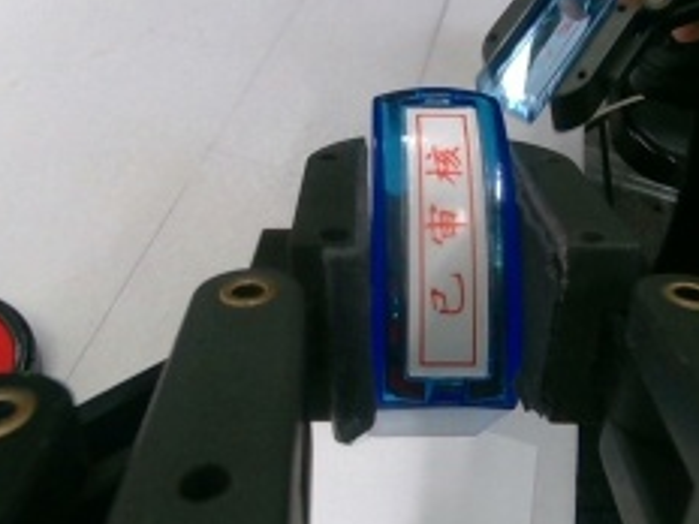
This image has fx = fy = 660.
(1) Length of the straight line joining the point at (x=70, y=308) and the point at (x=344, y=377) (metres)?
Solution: 0.210m.
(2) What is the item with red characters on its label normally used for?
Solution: Marking documents with ink
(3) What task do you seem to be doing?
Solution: Handling a stamp
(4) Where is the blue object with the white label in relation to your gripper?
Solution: It is between the two black jaws of the gripper.
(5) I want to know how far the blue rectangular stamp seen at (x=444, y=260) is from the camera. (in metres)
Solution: 0.098m.
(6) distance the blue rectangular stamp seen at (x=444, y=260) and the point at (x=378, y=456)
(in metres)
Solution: 0.168m.
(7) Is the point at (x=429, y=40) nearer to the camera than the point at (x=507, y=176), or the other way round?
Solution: The point at (x=507, y=176).
